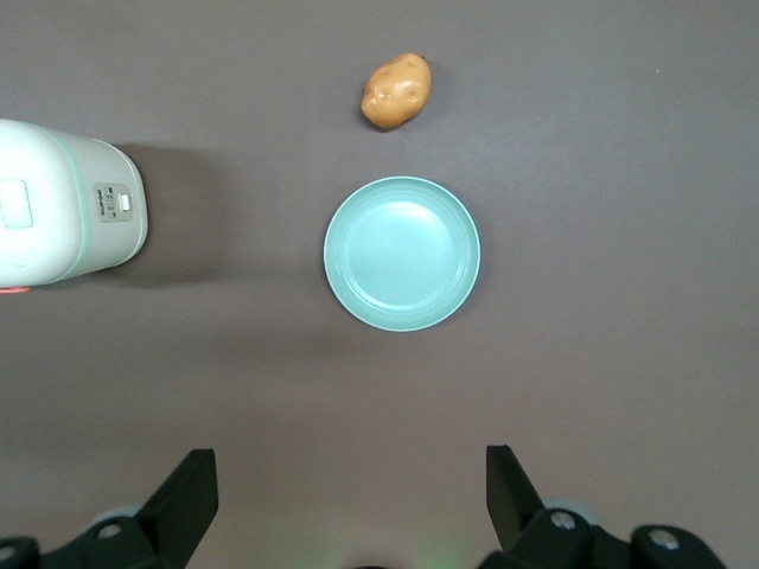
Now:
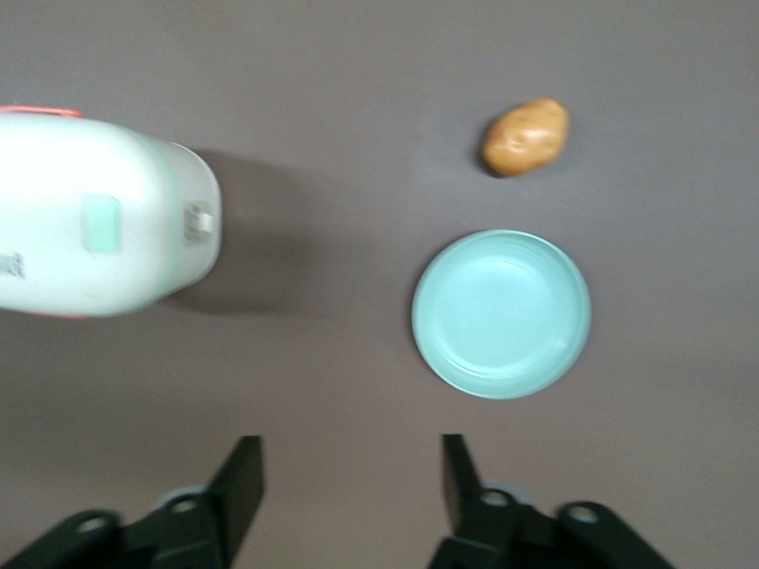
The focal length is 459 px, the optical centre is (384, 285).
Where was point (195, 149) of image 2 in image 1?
[114, 144]
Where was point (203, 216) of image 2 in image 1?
[119, 196]
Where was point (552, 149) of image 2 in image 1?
[416, 97]
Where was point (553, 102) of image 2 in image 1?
[412, 55]
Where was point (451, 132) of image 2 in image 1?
[335, 97]
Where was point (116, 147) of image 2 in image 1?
[18, 138]
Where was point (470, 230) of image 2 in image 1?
[366, 182]
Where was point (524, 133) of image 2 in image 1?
[389, 86]
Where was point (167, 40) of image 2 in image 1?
[78, 51]
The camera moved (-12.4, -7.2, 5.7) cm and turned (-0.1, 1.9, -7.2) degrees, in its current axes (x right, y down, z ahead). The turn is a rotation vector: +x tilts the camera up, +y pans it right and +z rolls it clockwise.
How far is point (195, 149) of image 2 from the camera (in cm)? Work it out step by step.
In image 1: (114, 144)
Lens distortion: small
Corrected for the turn = (114, 144) rotated by (0.1, -1.9, 7.2) degrees = (113, 106)
Shift in x = 113 − 195 = -82 px
Pixels from centre = 113 − 384 = -271 px
Depth = (focal length × move right − pixels from centre × move ahead) ÷ shift = (459 × (-12.4) − (-271) × 5.7) ÷ (-82) = (-5691.6 − (-1544.7)) ÷ (-82) = -4146.9 ÷ (-82) = 50.6 cm
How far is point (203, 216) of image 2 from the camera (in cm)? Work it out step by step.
In image 1: (119, 196)
Lens distortion: small
Corrected for the turn = (119, 196) rotated by (0.1, -1.9, 7.2) degrees = (112, 159)
Shift in x = 112 − 203 = -91 px
Pixels from centre = 112 − 384 = -272 px
Depth = (focal length × move right − pixels from centre × move ahead) ÷ shift = (459 × (-12.4) − (-272) × 5.7) ÷ (-91) = (-5691.6 − (-1550.4)) ÷ (-91) = -4141.2 ÷ (-91) = 45.5 cm
